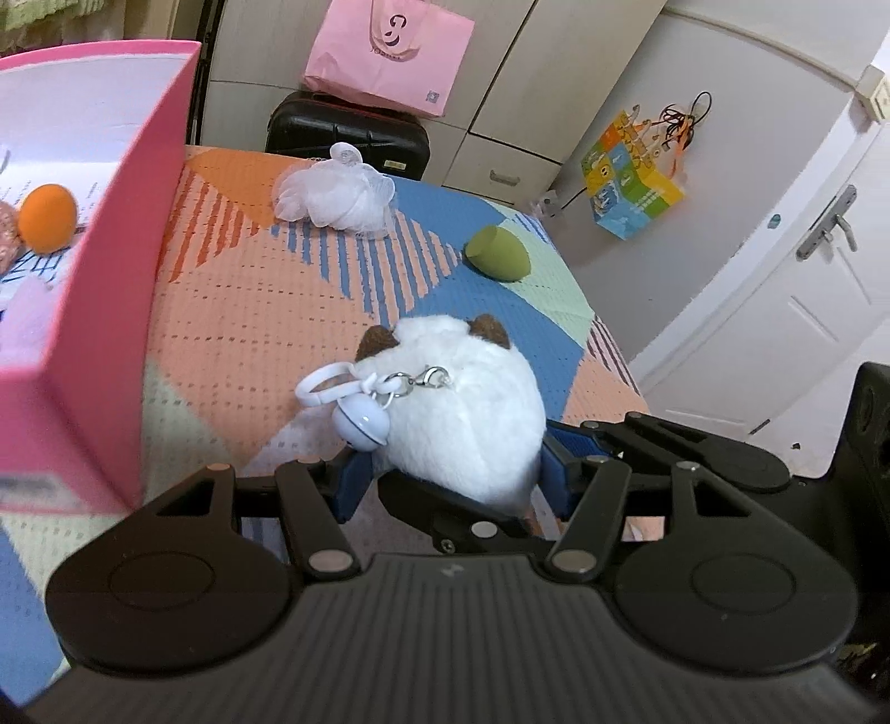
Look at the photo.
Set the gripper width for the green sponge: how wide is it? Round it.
About 2 inches

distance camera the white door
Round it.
About 30 inches

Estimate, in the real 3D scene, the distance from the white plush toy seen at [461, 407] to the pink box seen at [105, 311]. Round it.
About 5 inches

